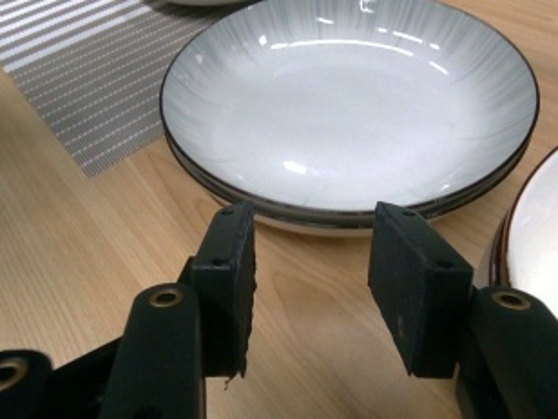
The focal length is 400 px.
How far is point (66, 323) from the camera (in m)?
0.167
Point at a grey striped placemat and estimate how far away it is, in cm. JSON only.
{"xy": [84, 53], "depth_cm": 30.3}
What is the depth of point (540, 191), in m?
0.098
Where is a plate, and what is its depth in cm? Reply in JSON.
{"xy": [346, 104], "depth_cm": 22.4}
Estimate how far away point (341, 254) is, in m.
0.176
